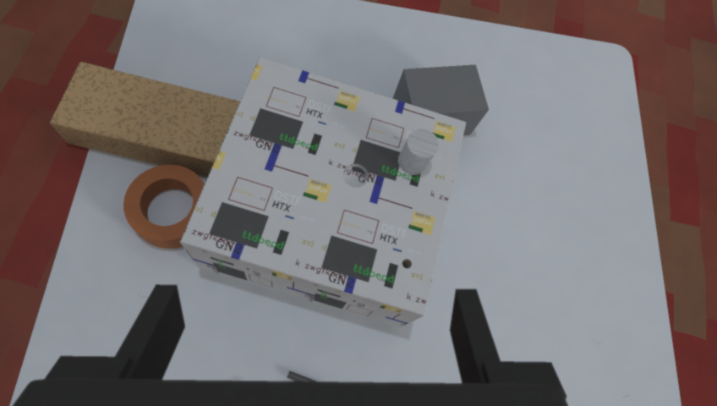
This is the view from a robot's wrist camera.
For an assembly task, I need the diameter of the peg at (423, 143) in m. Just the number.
0.018

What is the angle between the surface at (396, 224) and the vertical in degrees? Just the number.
90

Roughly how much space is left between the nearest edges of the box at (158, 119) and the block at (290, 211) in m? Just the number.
0.006

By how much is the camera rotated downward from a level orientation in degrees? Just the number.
68

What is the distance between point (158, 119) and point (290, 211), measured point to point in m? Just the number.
0.117

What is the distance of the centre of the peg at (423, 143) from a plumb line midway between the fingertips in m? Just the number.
0.120

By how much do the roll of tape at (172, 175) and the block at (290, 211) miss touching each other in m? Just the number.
0.004

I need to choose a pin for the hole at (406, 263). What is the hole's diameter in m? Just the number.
0.005

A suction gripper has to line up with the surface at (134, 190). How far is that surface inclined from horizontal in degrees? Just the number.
0

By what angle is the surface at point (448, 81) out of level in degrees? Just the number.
0

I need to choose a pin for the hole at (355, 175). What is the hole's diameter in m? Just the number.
0.015

